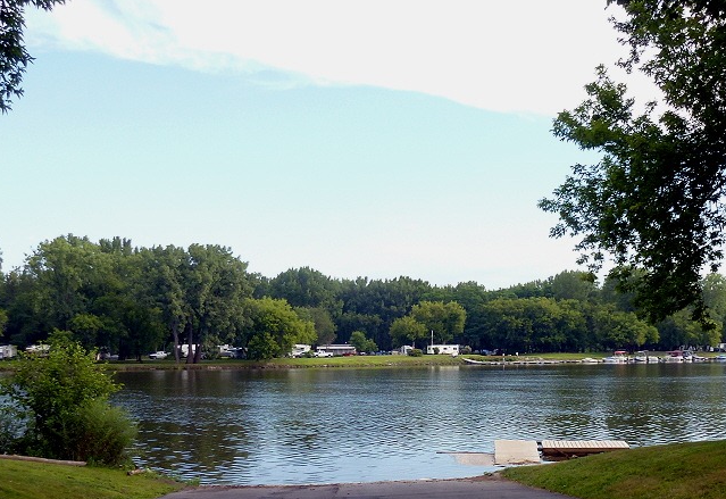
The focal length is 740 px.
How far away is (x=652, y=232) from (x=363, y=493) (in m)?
9.97

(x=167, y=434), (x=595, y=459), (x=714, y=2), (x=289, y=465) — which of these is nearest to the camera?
(x=714, y=2)

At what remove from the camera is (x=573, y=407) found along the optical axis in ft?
177

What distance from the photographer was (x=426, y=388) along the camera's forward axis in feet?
256

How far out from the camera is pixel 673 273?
15110 mm

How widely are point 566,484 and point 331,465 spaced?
13556 mm

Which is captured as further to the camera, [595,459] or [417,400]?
[417,400]

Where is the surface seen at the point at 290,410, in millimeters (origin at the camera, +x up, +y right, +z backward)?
(-11369, -5126, -51857)

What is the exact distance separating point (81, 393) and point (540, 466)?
1540 centimetres

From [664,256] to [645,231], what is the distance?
94 centimetres

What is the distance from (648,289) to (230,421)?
33.7 meters

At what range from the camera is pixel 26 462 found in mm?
20858

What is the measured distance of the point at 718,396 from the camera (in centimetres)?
6289

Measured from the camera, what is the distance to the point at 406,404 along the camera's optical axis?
5825 cm

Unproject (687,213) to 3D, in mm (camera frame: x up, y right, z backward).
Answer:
(670, 6025, -13862)

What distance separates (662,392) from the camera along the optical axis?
66590 millimetres

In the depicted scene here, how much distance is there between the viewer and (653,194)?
540 inches

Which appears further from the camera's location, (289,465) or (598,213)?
(289,465)

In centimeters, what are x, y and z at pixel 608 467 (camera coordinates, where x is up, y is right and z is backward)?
(-556, 625, -1882)

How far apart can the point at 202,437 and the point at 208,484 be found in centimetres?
1353

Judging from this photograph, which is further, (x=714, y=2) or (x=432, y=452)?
(x=432, y=452)

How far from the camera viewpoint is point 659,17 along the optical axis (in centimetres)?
1353

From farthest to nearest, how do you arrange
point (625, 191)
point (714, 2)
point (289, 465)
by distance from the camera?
point (289, 465) > point (625, 191) > point (714, 2)
